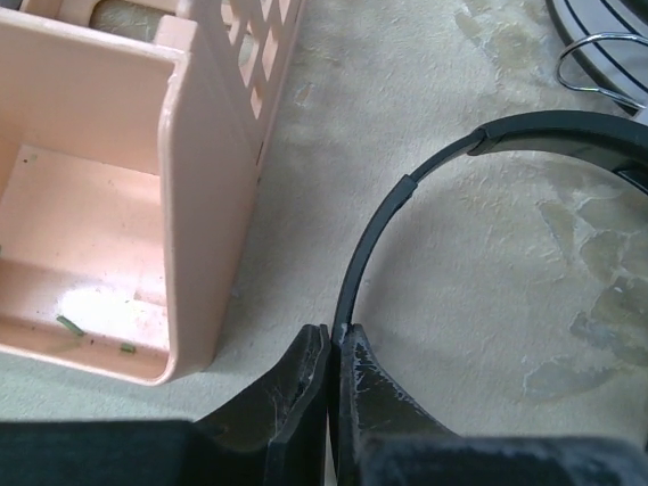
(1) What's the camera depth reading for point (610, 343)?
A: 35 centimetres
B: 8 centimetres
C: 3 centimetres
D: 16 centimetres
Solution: D
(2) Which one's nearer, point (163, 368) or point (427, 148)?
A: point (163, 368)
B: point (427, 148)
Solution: A
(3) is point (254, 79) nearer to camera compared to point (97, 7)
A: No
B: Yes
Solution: B
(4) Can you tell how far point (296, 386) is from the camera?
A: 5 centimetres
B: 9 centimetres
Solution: B
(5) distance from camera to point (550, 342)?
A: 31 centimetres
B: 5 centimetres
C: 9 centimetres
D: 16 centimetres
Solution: D
